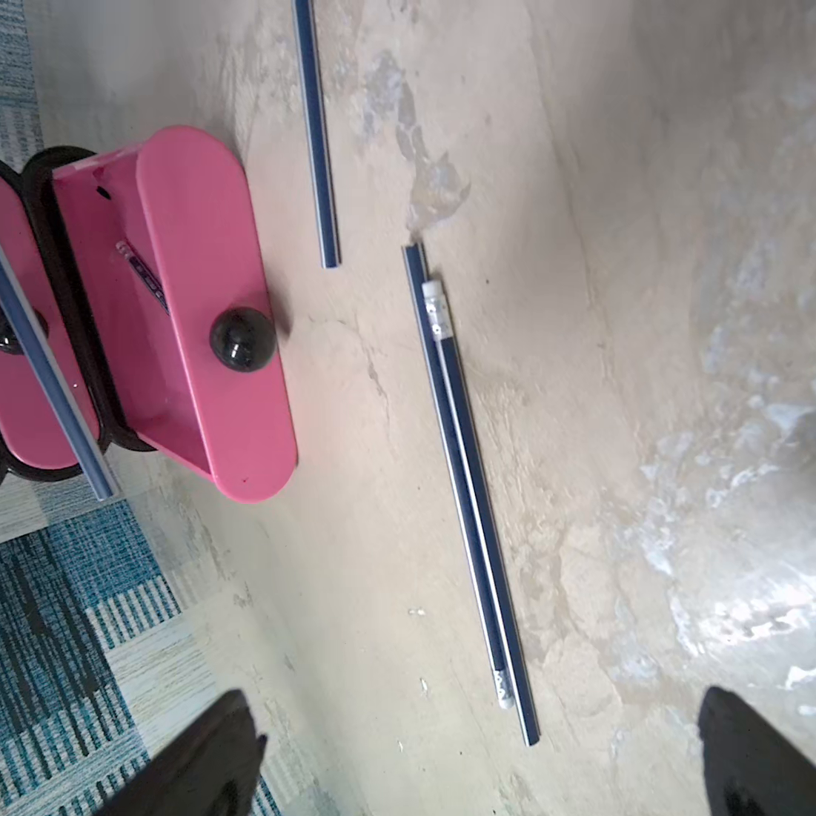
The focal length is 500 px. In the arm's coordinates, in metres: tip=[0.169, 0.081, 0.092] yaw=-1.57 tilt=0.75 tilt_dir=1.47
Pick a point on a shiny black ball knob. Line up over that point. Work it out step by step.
Shiny black ball knob: pixel (241, 335)
Going straight down, the gripper lands at: (667, 538)
Error right in the image ≈ -0.207 m
Error up in the image ≈ 0.033 m
Image right, in the arm's axes = (cos(yaw), sin(yaw)) = (cos(-1.57), sin(-1.57)) = (0.001, -1.000)
Image up, in the arm's axes = (-sin(yaw), cos(yaw)) = (1.000, 0.001)
Move = error right × image right + error up × image up = -0.207 × (0.001, -1.000) + 0.033 × (1.000, 0.001) = (0.033, 0.207) m
Target = tip + move = (0.169, 0.081) + (0.033, 0.207) = (0.202, 0.288) m
Length of the move = √(0.033² + 0.207²) = 0.210 m
Lined up before the move (within 0.02 m)? 0.210 ≥ 0.02, so no
